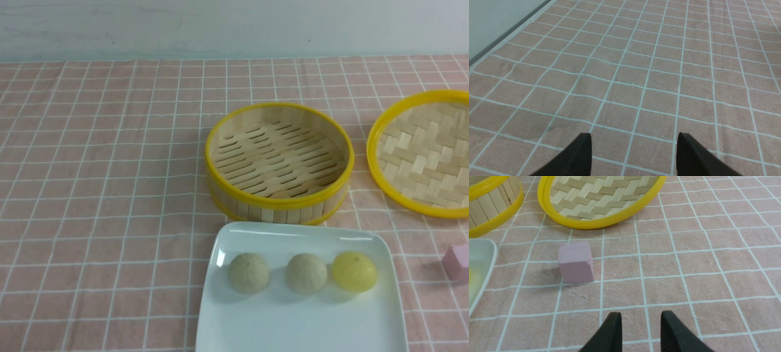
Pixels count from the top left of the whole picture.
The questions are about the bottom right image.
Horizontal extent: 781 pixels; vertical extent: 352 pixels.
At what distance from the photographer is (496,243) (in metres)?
0.344

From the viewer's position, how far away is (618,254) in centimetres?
31.0

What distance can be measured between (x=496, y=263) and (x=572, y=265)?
0.415ft

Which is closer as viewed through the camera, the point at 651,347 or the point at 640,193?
the point at 651,347

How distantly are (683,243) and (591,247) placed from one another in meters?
0.127

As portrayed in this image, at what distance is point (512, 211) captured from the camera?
394 millimetres

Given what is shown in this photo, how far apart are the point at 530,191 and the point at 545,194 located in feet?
0.211

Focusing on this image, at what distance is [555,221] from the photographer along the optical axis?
1.229ft

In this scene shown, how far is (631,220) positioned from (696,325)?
0.196 m

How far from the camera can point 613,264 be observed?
29.7 cm

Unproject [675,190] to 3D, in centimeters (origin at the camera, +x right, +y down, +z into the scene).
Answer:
(9.1, -13.3, 42.2)

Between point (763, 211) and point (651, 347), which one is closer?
point (651, 347)

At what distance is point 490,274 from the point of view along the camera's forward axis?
0.266m

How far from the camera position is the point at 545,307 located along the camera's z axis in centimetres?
25.6

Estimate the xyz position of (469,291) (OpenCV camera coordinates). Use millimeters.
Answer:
(-178, 32, 270)

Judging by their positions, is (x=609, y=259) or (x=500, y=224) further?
(x=500, y=224)

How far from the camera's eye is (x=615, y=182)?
1.318 ft

